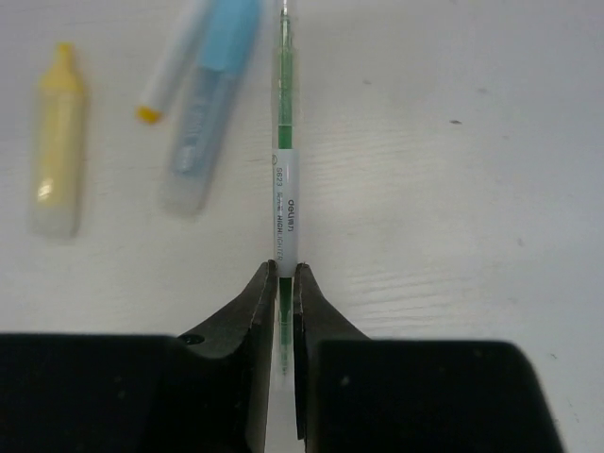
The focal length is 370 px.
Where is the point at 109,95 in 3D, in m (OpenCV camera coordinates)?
(-0.105, -0.074, 0.199)

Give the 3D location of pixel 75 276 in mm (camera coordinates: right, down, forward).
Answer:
(-128, 25, 207)

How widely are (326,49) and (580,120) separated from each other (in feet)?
0.46

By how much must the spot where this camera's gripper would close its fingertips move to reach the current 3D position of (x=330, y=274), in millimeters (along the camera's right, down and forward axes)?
(22, 6, 53)

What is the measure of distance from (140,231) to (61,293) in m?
0.06

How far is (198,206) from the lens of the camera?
0.663 feet

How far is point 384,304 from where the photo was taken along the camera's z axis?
203mm

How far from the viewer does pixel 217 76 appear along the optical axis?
185 millimetres

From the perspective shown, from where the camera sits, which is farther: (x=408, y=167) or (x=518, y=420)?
(x=408, y=167)

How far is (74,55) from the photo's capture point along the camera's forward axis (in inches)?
7.80

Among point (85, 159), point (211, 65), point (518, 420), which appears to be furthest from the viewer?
point (85, 159)

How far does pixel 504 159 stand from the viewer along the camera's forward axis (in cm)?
19.5

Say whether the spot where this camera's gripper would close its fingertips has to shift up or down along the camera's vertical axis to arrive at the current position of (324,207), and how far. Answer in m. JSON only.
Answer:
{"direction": "up", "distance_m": 0.030}

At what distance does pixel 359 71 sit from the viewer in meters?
0.19

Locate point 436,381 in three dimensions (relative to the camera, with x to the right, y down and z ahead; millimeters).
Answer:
(12, 13, 32)

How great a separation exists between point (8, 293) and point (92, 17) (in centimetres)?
16.1

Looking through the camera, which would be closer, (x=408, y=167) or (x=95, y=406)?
(x=95, y=406)

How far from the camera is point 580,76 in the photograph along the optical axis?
0.19m

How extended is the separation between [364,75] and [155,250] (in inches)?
5.81

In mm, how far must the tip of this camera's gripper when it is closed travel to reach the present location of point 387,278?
75

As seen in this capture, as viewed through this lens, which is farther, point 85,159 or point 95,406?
point 85,159

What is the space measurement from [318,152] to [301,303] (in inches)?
4.61

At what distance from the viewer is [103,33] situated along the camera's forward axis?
197mm

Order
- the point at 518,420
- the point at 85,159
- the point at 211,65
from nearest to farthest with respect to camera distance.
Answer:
the point at 518,420 → the point at 211,65 → the point at 85,159

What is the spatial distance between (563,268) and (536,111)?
8.5 cm

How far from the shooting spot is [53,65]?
0.19 m

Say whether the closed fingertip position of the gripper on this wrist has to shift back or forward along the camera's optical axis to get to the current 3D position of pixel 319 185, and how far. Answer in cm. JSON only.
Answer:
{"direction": "forward", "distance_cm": 5.0}
